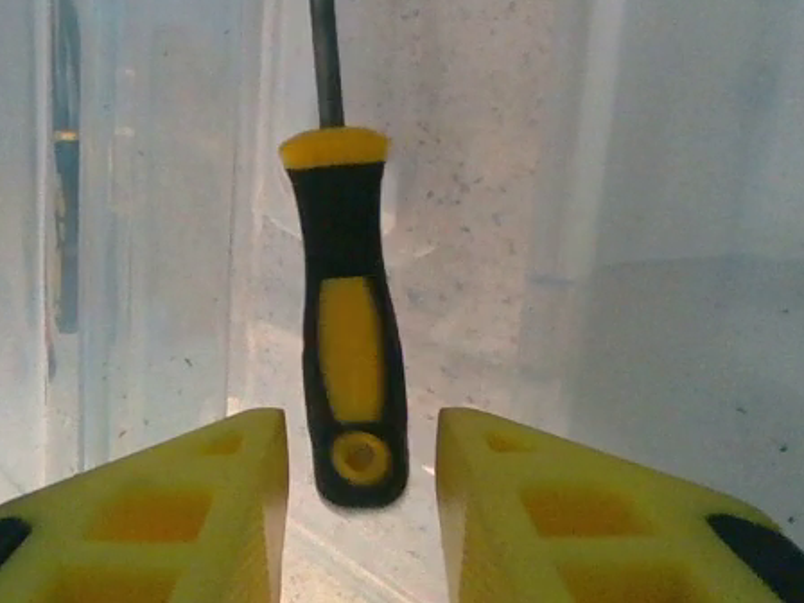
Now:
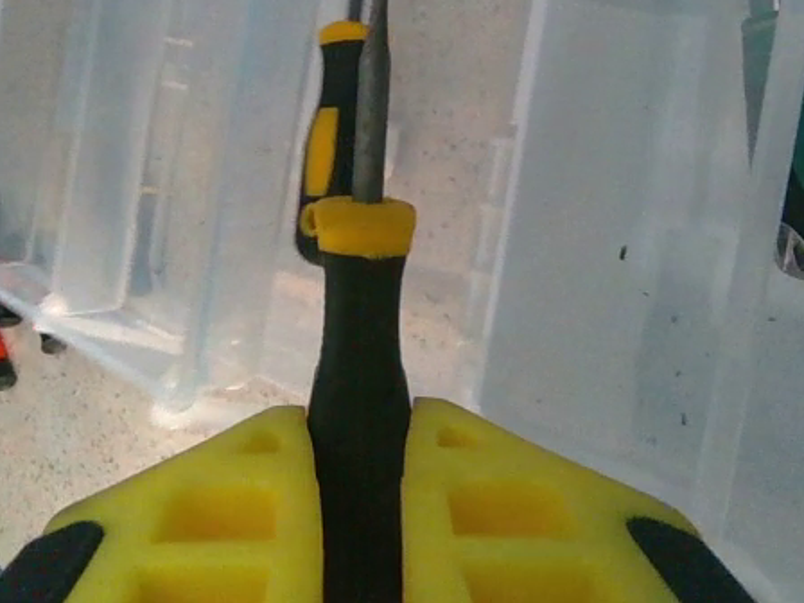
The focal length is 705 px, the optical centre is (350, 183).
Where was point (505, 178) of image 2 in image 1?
[535, 234]
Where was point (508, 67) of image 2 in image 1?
[533, 87]
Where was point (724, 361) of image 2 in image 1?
out of view
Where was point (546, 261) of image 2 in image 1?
[594, 345]
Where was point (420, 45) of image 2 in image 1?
[415, 52]
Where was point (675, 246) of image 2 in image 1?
[774, 347]
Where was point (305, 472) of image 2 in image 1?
on the gripper
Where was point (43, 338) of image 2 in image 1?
hidden
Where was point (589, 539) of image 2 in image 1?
on the gripper
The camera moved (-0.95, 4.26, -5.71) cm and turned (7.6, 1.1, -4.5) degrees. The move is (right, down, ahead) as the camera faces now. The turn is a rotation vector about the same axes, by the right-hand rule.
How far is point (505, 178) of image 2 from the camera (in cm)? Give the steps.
Same point in image 1: (535, 234)
Lens distortion: small
Without the rotation = (535, 234) rotated by (-7.6, -1.1, 4.5) degrees = (516, 343)
Shift in y = 343 − 178 = 165 px
Pixels from centre = 343 − 183 = 160 px
Depth = (focal length × move down − pixels from centre × move ahead) / shift = (705 × 4.26 − 160 × (-5.71)) / 165 = (3003.3 − (-913.6)) / 165 = 3916.9 / 165 = 23.7 cm
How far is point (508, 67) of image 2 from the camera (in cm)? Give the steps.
Same point in image 1: (533, 87)
Lens distortion: small
Without the rotation = (533, 87) rotated by (-7.6, -1.1, 4.5) degrees = (520, 195)
Shift in y = 195 − 67 = 128 px
Pixels from centre = 195 − 183 = 12 px
Depth = (focal length × move down − pixels from centre × move ahead) / shift = (705 × 4.26 − 12 × (-5.71)) / 128 = (3003.3 − (-68.52)) / 128 = 3071.82 / 128 = 24.0 cm
